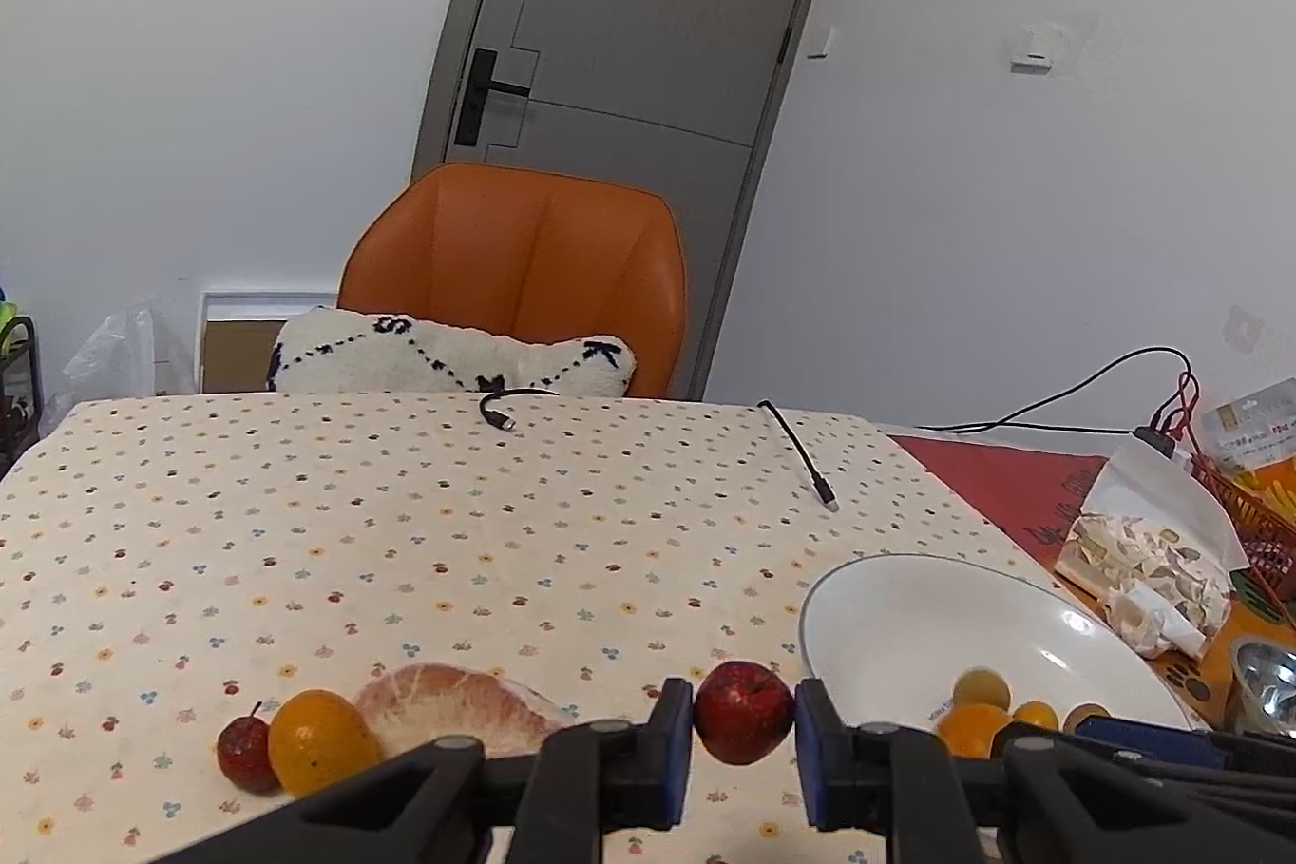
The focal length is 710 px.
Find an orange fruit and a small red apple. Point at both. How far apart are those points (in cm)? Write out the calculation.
Orange fruit: pixel (319, 742), depth: about 17.8 cm
Small red apple: pixel (744, 723), depth: about 14.9 cm
Gap in the image plane: about 13.1 cm
Depth gap = 17.8 - 14.9 = 2.9 cm
Straight-line distance = sqrt(gap in the image plane^2 + depth gap^2) = sqrt(13.1^2 + 2.9^2) = 13.4 cm
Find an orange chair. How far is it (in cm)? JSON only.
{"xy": [519, 275], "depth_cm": 89.3}
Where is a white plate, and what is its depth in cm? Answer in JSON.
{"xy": [880, 617], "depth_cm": 34.8}
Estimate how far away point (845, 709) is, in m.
0.29
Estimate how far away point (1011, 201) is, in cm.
106.6
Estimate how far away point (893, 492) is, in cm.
55.8
